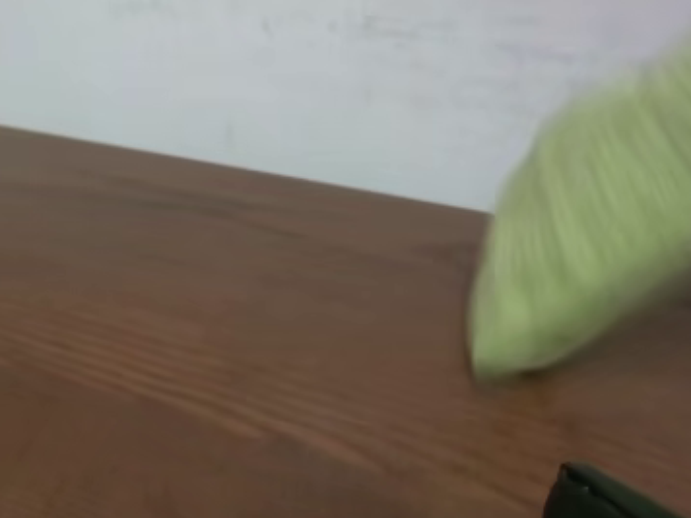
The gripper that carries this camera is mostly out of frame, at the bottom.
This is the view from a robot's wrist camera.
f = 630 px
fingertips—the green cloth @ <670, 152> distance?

31.9 centimetres

